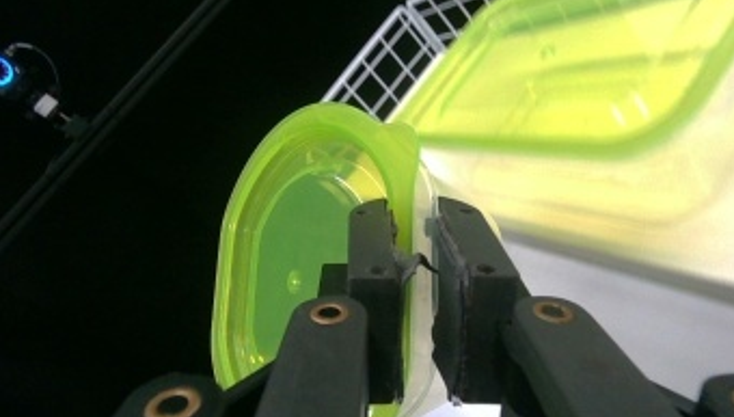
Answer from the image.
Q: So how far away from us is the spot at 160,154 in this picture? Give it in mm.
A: Its depth is about 1090mm.
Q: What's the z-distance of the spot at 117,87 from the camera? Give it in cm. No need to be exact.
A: That's 103cm.
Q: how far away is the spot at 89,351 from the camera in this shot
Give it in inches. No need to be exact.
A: Estimated at 43in.
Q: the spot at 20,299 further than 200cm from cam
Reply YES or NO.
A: NO.
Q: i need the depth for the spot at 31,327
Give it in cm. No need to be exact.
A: It's 102cm away.
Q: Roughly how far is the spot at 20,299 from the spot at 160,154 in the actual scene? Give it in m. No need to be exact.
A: Around 0.42m.
